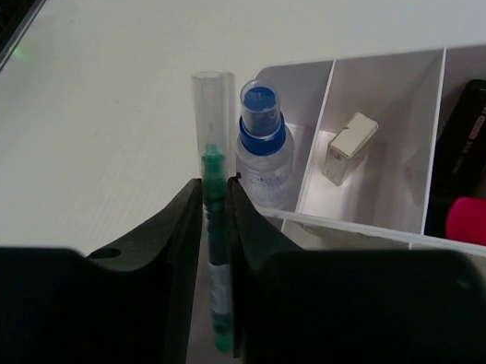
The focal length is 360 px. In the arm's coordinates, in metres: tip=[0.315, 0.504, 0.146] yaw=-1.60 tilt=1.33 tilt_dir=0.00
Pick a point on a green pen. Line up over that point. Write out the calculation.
Green pen: at (214, 88)
Going straight down, the gripper lands at: (214, 188)
Offset right in the picture ≈ 0.003 m
Offset up in the picture ≈ 0.028 m
Picture right, in the arm's axes = (cos(yaw), sin(yaw)) = (cos(-1.60), sin(-1.60)) = (-0.029, -1.000)
Picture up, in the arm's axes = (-sin(yaw), cos(yaw)) = (1.000, -0.029)
Move = offset right × picture right + offset up × picture up = 0.003 × (-0.029, -1.000) + 0.028 × (1.000, -0.029) = (0.028, -0.004) m
New position = tip + move = (0.315, 0.504) + (0.028, -0.004) = (0.343, 0.500) m
Length of the move = √(0.028² + (-0.004)²) = 0.028 m
Lined up before moving (within 0.02 m)? 0.028 ≥ 0.02, so no
